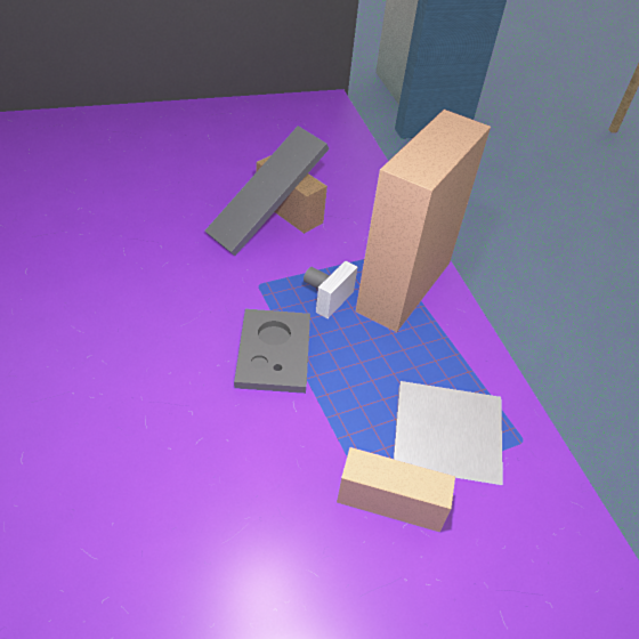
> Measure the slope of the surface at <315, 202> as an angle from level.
Approx. 90 deg
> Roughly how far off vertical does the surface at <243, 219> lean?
Approx. 59 deg
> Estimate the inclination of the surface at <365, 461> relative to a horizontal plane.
Approx. 0 deg
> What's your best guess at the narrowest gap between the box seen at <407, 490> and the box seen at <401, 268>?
Approx. 244 millimetres
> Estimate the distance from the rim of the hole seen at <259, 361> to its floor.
Approx. 5 millimetres
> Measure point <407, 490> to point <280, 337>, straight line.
Approx. 303 millimetres
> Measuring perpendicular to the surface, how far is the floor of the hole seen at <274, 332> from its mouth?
Approx. 12 millimetres
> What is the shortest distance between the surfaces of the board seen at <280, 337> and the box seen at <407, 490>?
Approx. 124 millimetres
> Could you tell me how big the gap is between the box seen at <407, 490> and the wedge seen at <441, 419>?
Approx. 25 millimetres
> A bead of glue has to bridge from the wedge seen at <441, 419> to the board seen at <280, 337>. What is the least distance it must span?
Approx. 120 millimetres
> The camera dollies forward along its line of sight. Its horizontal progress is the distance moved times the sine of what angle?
Approx. 44 deg
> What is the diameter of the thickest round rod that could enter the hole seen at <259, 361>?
Approx. 23 millimetres
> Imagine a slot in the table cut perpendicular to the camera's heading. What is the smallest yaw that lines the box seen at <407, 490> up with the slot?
Approx. 15 deg
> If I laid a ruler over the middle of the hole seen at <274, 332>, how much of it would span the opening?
Approx. 46 millimetres
